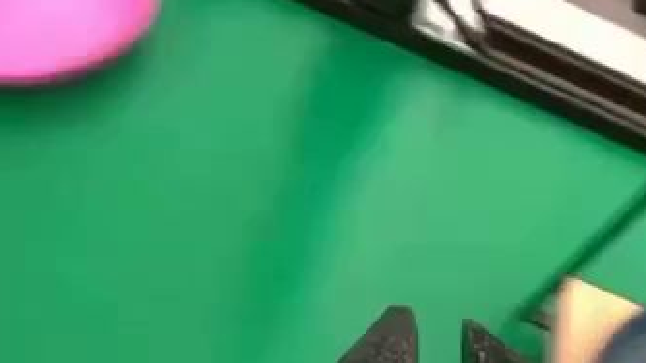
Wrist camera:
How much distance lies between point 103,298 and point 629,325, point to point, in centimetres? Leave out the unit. 25.8
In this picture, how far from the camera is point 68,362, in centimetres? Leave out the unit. 28.8
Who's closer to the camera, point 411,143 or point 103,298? point 103,298
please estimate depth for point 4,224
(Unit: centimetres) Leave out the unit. 32.2
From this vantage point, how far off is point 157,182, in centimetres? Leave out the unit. 36.0
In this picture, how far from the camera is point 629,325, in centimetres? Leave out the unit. 29.2
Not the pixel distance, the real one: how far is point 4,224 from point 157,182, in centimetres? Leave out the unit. 7.9
